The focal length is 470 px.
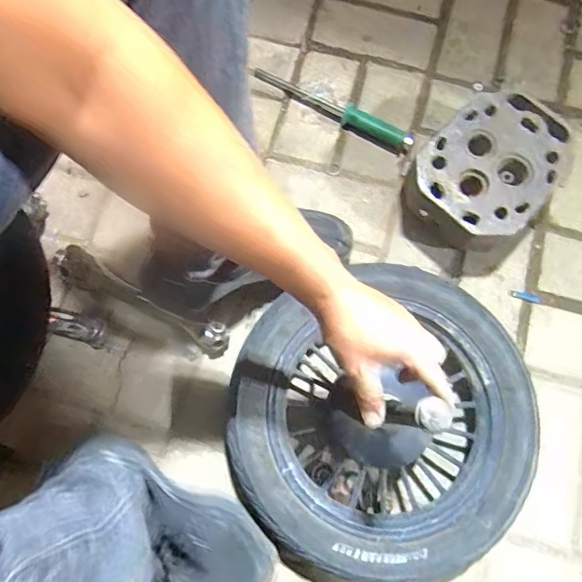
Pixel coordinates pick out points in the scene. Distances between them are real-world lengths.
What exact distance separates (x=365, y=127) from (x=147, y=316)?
40.9cm

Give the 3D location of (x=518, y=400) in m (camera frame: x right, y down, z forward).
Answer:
(0.259, 0.125, 0.540)

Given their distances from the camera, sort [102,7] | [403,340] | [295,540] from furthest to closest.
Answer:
[295,540] > [403,340] > [102,7]

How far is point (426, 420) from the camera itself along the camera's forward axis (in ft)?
1.153

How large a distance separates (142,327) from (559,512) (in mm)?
567

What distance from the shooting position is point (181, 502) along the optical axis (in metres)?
0.504

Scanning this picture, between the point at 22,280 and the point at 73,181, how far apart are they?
0.646 ft

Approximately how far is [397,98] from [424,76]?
0.053 meters

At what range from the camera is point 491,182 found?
1.938 ft

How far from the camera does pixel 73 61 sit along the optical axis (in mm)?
228

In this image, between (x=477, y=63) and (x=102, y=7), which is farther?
(x=477, y=63)

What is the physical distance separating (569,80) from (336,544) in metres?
0.731

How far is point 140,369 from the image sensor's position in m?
0.600

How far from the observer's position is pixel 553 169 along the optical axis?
23.44 inches

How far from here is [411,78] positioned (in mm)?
706

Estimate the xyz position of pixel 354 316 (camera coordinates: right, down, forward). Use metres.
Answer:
(0.050, 0.020, 0.368)

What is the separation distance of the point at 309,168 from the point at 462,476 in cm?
44.5

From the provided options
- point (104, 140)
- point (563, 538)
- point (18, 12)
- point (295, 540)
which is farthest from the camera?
point (563, 538)

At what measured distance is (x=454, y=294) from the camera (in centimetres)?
56.8

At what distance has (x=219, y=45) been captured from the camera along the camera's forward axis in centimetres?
33.0

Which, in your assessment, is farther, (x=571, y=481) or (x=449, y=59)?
(x=449, y=59)

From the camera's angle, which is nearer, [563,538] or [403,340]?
[403,340]

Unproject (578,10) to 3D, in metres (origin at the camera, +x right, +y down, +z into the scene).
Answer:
(0.461, -0.451, 0.752)
